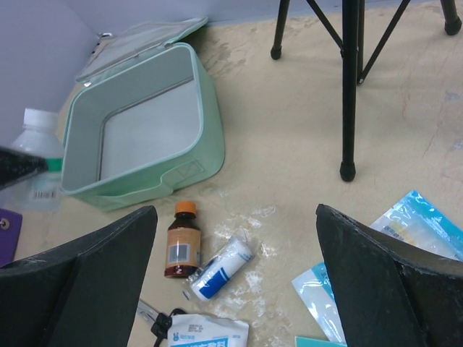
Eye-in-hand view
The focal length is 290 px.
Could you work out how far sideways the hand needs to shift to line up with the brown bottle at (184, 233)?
Roughly 6.6 centimeters left for the brown bottle at (184, 233).
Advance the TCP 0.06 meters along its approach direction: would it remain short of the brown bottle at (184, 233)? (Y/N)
Y
